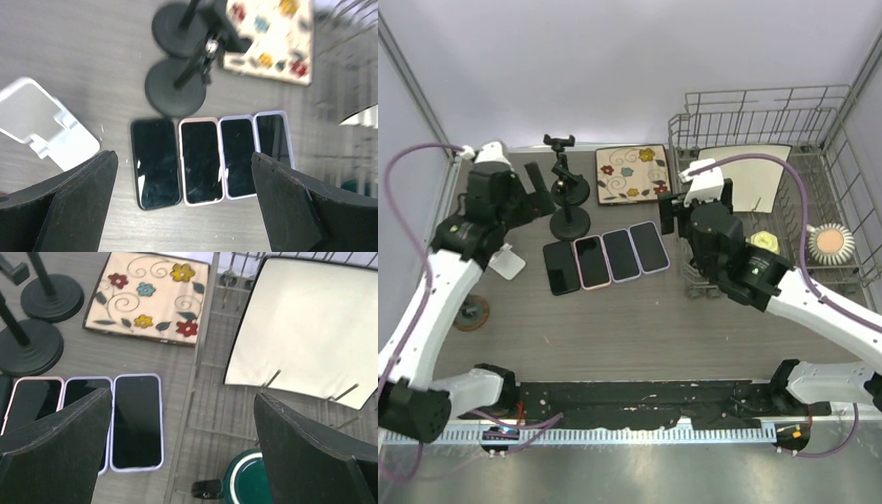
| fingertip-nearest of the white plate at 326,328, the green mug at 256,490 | green mug |
